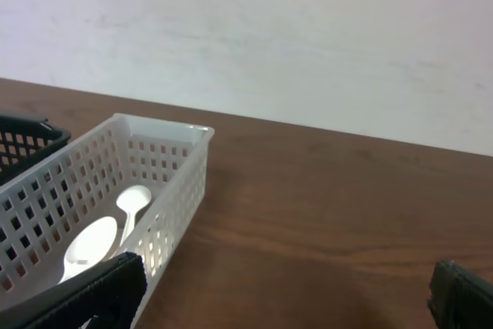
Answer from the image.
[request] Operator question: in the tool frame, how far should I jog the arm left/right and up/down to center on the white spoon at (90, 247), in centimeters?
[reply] Move the gripper 18.4cm left and 11.4cm down.
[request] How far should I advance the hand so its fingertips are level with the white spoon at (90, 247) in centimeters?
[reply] 15.6cm or so.
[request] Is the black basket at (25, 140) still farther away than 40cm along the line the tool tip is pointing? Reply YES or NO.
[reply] NO
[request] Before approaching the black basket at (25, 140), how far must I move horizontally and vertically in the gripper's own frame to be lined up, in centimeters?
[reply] Shift 28.0cm left and 3.6cm down.
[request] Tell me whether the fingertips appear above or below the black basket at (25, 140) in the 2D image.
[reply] In the 2D image, the fingertips are below the black basket at (25, 140).
